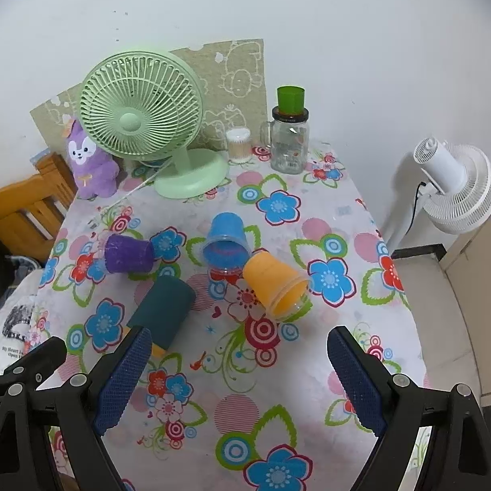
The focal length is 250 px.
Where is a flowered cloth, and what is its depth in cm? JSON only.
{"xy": [246, 417], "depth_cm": 27.0}
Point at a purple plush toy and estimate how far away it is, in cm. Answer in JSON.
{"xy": [95, 171], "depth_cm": 48.5}
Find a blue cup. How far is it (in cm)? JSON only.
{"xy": [226, 251], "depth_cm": 37.7}
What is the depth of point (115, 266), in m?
0.371
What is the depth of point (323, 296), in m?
0.351
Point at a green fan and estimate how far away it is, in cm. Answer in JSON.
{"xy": [141, 101], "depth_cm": 27.9}
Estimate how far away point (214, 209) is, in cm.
47.1
